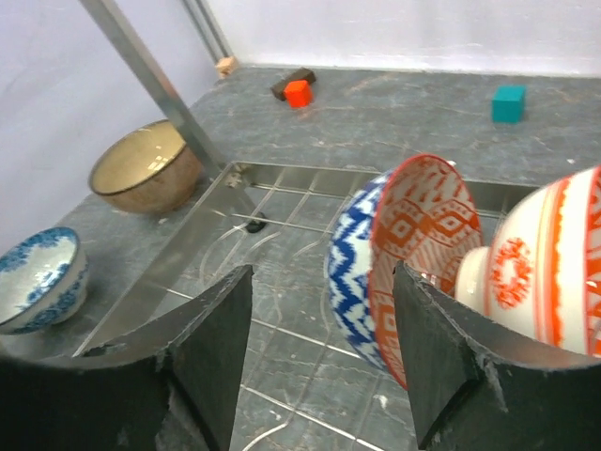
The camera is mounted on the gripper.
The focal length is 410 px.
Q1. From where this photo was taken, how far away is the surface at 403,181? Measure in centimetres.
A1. 21.2 centimetres

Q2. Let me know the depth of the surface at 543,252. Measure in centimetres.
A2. 13.5 centimetres

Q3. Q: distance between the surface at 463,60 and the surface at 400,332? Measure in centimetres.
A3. 43.6 centimetres

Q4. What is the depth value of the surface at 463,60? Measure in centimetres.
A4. 46.5 centimetres

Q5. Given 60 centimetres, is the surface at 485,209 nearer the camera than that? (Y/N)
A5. Y

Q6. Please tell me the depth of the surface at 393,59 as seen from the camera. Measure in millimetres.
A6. 532 millimetres

